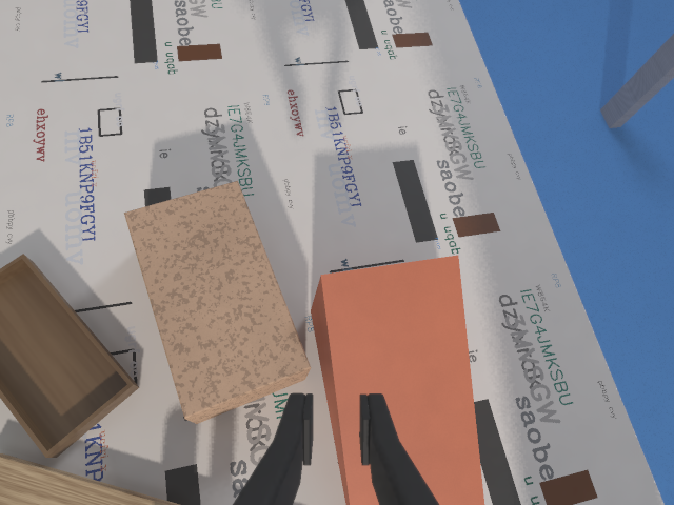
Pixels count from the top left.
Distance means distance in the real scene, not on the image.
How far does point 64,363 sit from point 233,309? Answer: 109 mm.
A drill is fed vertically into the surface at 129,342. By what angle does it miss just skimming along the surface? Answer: 90°.
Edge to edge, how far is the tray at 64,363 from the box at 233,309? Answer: 25 mm.
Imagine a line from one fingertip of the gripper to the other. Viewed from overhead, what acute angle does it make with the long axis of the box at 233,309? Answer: 67°.
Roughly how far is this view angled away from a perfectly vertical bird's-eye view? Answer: 24°.
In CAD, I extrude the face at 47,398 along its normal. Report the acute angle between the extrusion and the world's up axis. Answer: 0°.
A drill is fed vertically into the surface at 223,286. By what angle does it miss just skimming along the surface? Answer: 90°.
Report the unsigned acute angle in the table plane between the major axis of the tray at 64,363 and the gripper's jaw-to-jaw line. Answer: 45°.
